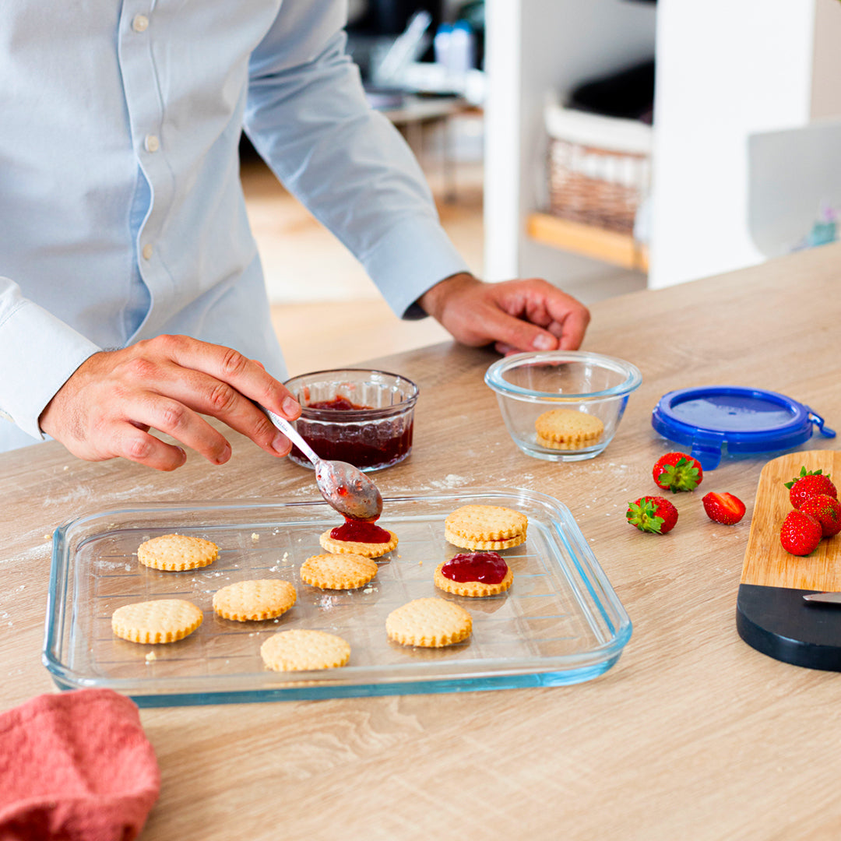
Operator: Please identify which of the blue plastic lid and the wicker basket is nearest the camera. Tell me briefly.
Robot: The blue plastic lid, by the look of it.
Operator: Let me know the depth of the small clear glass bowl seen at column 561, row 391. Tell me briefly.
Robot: It's 1.21 m away.
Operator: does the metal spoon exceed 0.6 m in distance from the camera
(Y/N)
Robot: Y
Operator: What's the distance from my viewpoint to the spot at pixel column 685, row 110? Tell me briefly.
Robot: The camera is 2.59 m from the spot at pixel column 685, row 110.
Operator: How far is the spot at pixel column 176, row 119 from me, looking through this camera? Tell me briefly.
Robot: Close to 1.26 m.
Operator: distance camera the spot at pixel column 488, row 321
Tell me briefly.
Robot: That's 1.33 m.
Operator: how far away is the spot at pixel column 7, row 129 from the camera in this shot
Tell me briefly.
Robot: Around 1.18 m.
